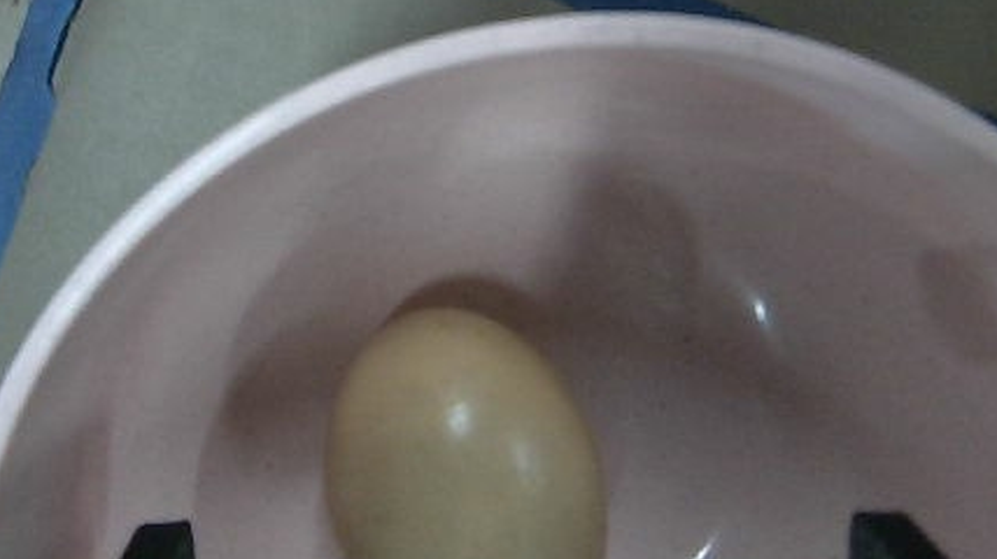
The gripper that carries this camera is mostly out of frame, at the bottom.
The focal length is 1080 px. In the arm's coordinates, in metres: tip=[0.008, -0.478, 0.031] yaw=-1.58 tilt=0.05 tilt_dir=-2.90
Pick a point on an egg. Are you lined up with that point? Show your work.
Egg: at (462, 464)
Where the gripper would land: (513, 546)
Error right in the image ~ -0.008 m
Error up in the image ~ 0.013 m
Image right, in the arm's axes = (cos(yaw), sin(yaw)) = (cos(-1.58), sin(-1.58)) = (-0.009, -1.000)
Image up, in the arm's axes = (-sin(yaw), cos(yaw)) = (1.000, -0.009)
Move = error right * image right + error up * image up = -0.008 * (-0.009, -1.000) + 0.013 * (1.000, -0.009) = (0.013, 0.008) m
New position = tip + move = (0.008, -0.478) + (0.013, 0.008) = (0.021, -0.470) m
Distance to move = sqrt(0.013**2 + 0.008**2) = 0.015 m
Lined up (within 0.02 m)? 0.015 < 0.02, so yes
